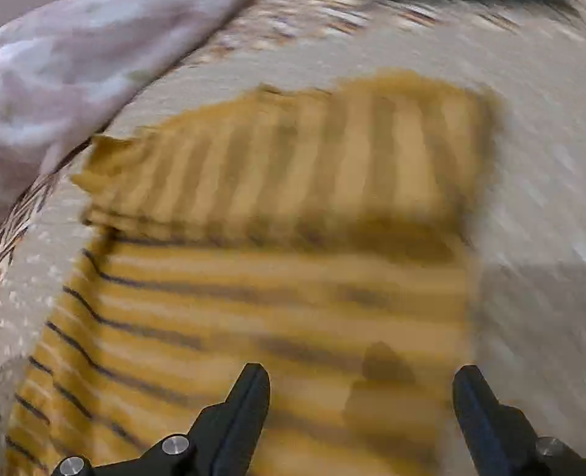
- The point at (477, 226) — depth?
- I'd estimate 22.0 cm.
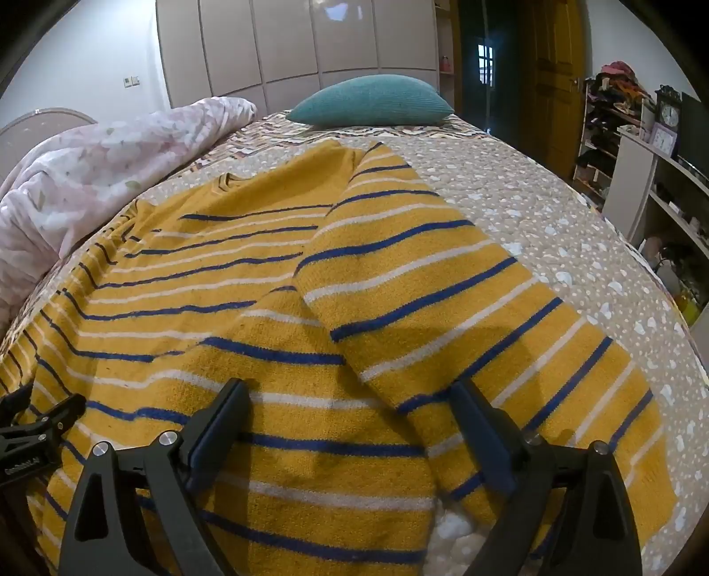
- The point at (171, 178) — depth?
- I'd estimate 54.0 cm.
